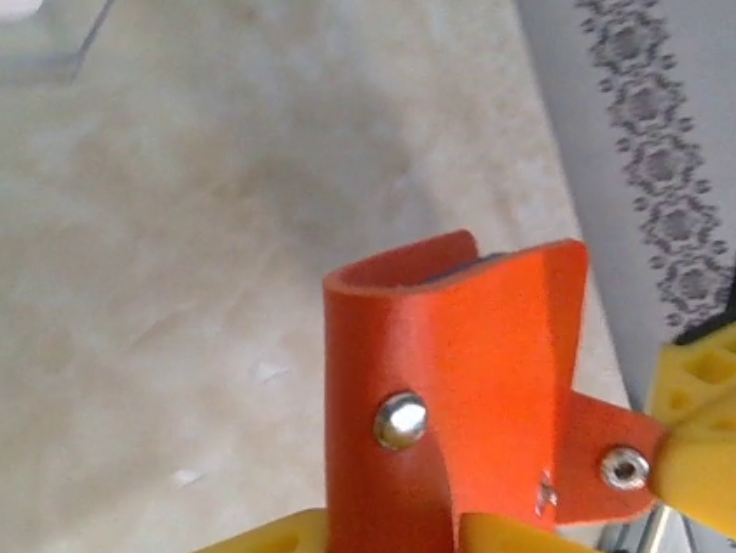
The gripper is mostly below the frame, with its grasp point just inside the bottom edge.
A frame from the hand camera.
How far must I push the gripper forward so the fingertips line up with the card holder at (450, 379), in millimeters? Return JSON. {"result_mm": 5}
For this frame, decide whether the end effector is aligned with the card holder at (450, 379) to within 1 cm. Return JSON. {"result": false}
